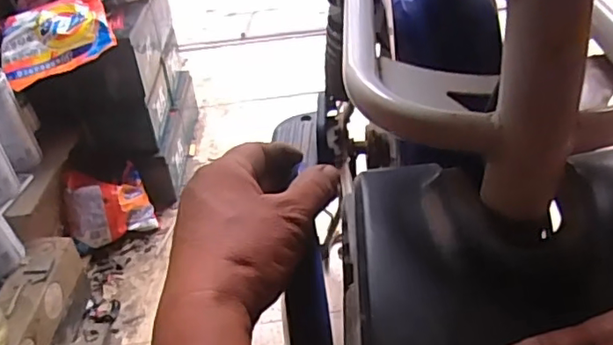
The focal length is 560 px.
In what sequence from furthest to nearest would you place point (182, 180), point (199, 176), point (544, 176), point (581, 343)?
point (182, 180), point (199, 176), point (544, 176), point (581, 343)

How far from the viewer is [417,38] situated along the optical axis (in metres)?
0.491

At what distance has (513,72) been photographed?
268 mm

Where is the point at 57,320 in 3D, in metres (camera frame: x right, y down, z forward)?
(-0.300, 0.179, 0.681)

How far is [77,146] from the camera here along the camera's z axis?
0.864 m

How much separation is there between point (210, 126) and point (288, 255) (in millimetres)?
868

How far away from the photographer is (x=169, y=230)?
90.0 centimetres

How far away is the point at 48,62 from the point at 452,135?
0.638m

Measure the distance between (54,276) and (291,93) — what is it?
27.07 inches

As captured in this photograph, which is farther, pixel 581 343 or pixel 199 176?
pixel 199 176

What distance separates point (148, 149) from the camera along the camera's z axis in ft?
3.007

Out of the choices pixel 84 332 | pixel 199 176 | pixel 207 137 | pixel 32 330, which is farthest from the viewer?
pixel 207 137

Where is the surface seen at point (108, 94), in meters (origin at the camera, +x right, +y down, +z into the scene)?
(-0.308, -0.121, 0.873)

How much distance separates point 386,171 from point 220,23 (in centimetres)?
138.6

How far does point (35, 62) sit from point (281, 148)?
520 millimetres

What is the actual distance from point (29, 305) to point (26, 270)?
0.054 m

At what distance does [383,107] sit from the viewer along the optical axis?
0.311 metres

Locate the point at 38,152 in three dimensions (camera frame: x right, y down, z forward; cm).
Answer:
(-37.4, -2.8, 78.4)

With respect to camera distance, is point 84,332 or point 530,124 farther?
point 84,332

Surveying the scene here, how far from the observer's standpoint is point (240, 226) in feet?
0.978

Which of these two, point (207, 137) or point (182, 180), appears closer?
point (182, 180)

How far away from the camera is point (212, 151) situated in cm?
108.3

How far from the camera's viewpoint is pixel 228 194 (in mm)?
314
